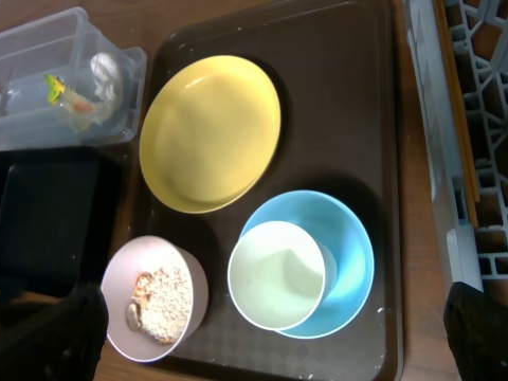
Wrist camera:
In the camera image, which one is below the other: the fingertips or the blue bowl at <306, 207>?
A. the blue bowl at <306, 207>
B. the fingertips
B. the fingertips
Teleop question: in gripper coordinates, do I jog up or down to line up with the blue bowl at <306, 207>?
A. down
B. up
A. down
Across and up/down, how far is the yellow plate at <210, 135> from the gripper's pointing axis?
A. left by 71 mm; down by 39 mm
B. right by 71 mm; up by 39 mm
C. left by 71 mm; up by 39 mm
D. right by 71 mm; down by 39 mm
A. left by 71 mm; down by 39 mm
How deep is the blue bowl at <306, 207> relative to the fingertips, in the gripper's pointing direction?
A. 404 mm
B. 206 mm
B. 206 mm
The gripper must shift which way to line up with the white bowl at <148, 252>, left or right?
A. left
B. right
A. left
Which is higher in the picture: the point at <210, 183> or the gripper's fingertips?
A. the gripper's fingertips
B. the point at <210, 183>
B. the point at <210, 183>
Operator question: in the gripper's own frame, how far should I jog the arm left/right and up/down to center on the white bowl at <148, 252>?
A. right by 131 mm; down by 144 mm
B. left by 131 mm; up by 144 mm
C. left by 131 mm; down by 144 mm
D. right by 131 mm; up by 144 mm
C. left by 131 mm; down by 144 mm
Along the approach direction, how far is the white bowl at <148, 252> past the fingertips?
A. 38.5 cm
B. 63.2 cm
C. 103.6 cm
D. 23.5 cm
D. 23.5 cm
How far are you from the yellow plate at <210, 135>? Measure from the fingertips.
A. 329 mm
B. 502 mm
A. 329 mm
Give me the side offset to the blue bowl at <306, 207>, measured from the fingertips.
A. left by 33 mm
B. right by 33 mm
B. right by 33 mm
